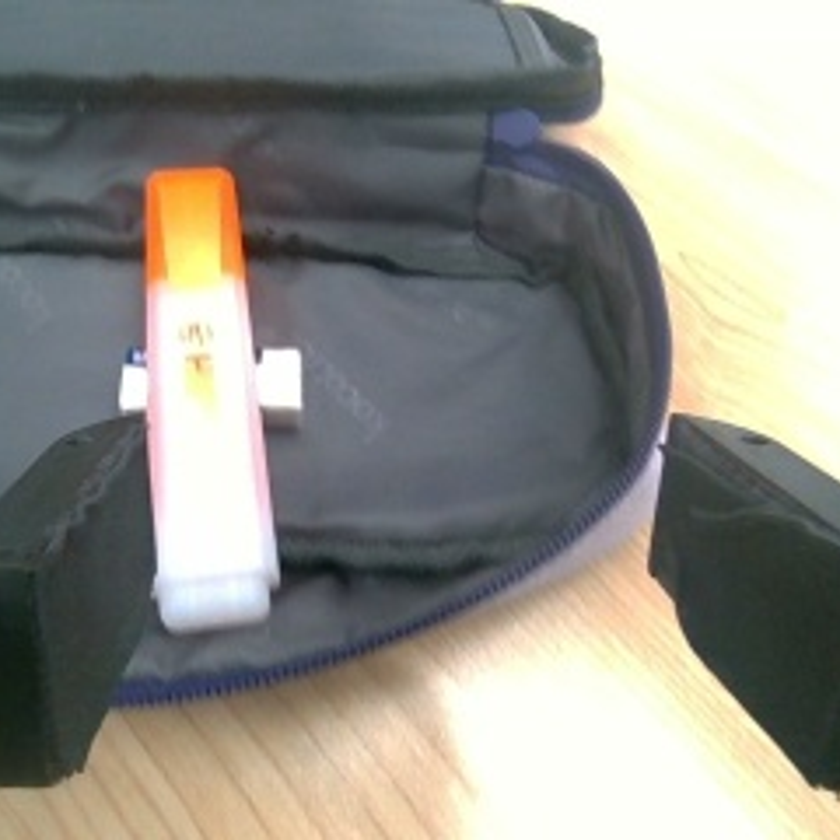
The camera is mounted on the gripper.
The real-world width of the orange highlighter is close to 2.3 centimetres.
